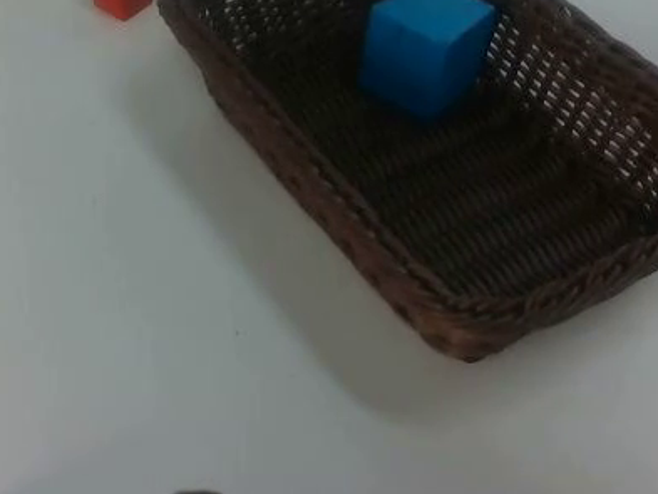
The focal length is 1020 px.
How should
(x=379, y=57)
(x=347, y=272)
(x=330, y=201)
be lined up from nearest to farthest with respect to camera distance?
(x=330, y=201) → (x=347, y=272) → (x=379, y=57)

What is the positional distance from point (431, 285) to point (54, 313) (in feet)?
0.614

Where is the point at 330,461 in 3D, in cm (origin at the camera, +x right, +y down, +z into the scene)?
(0.1, 9.4, 44.7)

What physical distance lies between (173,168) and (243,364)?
13.8 cm

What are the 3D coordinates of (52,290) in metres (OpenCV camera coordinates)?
(-0.137, 0.022, 0.502)

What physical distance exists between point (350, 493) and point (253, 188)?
189 mm

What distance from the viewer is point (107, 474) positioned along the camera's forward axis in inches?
17.17

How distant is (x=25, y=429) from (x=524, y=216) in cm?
26.8

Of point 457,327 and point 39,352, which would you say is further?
point 39,352

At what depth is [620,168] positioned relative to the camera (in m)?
0.548

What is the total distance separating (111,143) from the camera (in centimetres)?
57.5

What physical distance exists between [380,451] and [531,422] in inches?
2.74

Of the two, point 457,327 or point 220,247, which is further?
point 220,247

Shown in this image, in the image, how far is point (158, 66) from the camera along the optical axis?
622 millimetres

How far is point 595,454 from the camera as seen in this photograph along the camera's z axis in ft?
1.497

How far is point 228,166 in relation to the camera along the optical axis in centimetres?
56.7

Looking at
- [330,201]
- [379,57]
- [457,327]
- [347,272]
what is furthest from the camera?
[379,57]

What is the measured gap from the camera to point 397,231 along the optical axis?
524 mm

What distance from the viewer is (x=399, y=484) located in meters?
0.441

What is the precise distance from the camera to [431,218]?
53.2cm

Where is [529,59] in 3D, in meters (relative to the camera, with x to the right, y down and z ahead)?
(0.110, -0.103, 0.580)

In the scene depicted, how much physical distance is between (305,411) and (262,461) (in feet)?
0.106
